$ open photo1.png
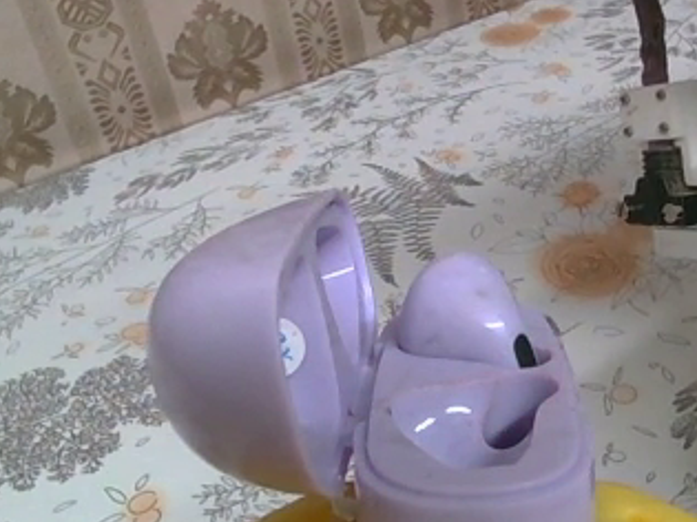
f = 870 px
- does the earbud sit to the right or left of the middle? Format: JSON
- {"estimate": "right"}
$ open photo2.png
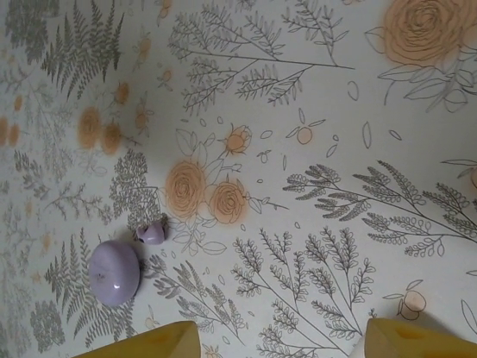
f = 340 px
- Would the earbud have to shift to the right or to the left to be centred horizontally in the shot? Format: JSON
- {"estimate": "right"}
